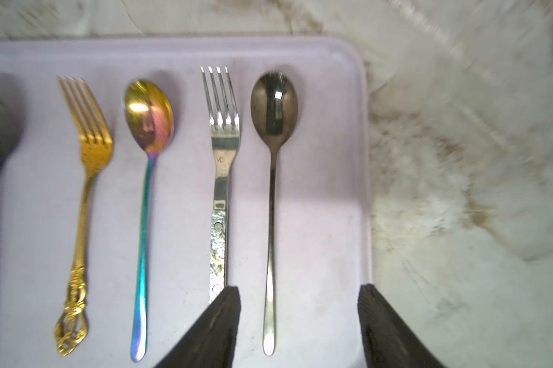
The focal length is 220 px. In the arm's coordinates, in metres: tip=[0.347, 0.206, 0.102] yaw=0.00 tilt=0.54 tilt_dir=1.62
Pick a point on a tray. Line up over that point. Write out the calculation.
Tray: pixel (323, 266)
Going straight down, the gripper lands at: (304, 246)
Gap right in the picture ≈ 0.016 m
Gap up in the picture ≈ -0.015 m
Picture right, in the arm's axes = (cos(yaw), sin(yaw)) = (cos(0.00), sin(0.00)) = (1.000, 0.000)
Picture up, in the arm's axes = (-sin(yaw), cos(yaw)) = (0.000, 1.000)
Move = gap right · picture right + gap up · picture up = 0.016 · (1.000, 0.000) + (-0.015) · (0.000, 1.000) = (0.016, -0.015) m
Target = tip + move = (0.347, 0.206) + (0.016, -0.015) = (0.363, 0.191) m
Distance to move = √(0.016² + (-0.015)²) = 0.022 m
Lined up before the move (within 0.02 m)? 0.022 ≥ 0.02, so no
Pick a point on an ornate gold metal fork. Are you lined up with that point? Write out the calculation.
Ornate gold metal fork: pixel (96, 142)
Going straight down, the gripper lands at: (304, 246)
Gap right in the picture ≈ -0.174 m
Gap up in the picture ≈ 0.079 m
Picture right, in the arm's axes = (cos(yaw), sin(yaw)) = (cos(0.00), sin(0.00)) = (1.000, 0.000)
Picture up, in the arm's axes = (-sin(yaw), cos(yaw)) = (0.000, 1.000)
Move = gap right · picture right + gap up · picture up = -0.174 · (1.000, 0.000) + 0.079 · (0.000, 1.000) = (-0.174, 0.079) m
Target = tip + move = (0.347, 0.206) + (-0.174, 0.079) = (0.173, 0.285) m
Distance to move = √((-0.174)² + 0.079²) = 0.191 m
Lined up (within 0.02 m)? 0.191 ≥ 0.02, so no
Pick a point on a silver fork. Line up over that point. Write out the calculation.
Silver fork: pixel (223, 120)
Going straight down, the gripper lands at: (304, 246)
Gap right in the picture ≈ -0.070 m
Gap up in the picture ≈ 0.099 m
Picture right, in the arm's axes = (cos(yaw), sin(yaw)) = (cos(0.00), sin(0.00)) = (1.000, 0.000)
Picture up, in the arm's axes = (-sin(yaw), cos(yaw)) = (0.000, 1.000)
Move = gap right · picture right + gap up · picture up = -0.070 · (1.000, 0.000) + 0.099 · (0.000, 1.000) = (-0.070, 0.099) m
Target = tip + move = (0.347, 0.206) + (-0.070, 0.099) = (0.277, 0.305) m
Distance to move = √((-0.070)² + 0.099²) = 0.121 m
Lined up before the move (within 0.02 m)? 0.121 ≥ 0.02, so no
